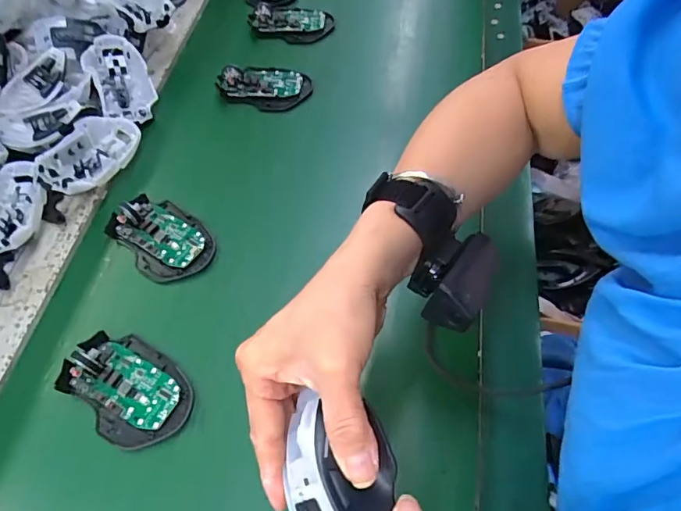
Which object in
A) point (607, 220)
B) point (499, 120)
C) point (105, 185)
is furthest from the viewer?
point (105, 185)

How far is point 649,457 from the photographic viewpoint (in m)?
0.211

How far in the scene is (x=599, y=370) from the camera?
0.782 feet

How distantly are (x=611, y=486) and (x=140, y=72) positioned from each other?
2.015ft

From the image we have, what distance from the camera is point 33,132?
0.510m

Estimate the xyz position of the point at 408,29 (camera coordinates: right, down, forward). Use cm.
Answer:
(11.3, -38.0, 79.7)

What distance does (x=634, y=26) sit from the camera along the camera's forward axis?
0.239 metres

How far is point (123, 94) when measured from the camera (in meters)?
0.582

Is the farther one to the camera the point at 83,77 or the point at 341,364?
the point at 83,77

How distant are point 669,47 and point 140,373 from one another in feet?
1.381

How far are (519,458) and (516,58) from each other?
297 millimetres

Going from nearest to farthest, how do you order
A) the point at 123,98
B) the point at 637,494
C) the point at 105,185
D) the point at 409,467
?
1. the point at 637,494
2. the point at 409,467
3. the point at 105,185
4. the point at 123,98

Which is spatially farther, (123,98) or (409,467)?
(123,98)

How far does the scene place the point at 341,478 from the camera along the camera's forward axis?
0.742 ft

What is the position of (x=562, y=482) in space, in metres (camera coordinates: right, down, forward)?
(0.127, 0.130, 0.271)

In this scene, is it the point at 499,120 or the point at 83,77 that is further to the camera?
the point at 83,77

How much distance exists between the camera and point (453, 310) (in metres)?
0.289

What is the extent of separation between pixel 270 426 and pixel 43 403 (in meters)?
0.276

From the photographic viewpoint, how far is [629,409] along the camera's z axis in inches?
8.59

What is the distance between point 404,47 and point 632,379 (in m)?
0.747

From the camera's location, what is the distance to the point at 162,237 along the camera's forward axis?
0.475 m

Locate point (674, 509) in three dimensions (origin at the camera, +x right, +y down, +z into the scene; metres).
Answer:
(0.145, 0.110, 0.206)

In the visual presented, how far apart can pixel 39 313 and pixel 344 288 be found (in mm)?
353
